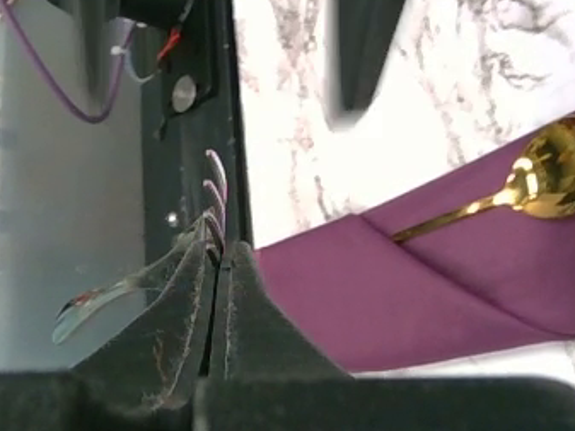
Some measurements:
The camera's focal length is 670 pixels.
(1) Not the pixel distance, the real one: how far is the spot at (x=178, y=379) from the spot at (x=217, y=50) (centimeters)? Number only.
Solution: 46.5
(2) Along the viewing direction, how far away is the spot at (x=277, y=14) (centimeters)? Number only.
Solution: 46.4
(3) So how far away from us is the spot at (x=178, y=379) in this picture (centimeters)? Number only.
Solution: 7.8
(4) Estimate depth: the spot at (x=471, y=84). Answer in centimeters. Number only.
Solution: 34.1
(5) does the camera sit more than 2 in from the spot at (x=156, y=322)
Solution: Yes
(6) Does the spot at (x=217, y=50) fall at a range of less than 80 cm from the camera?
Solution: Yes
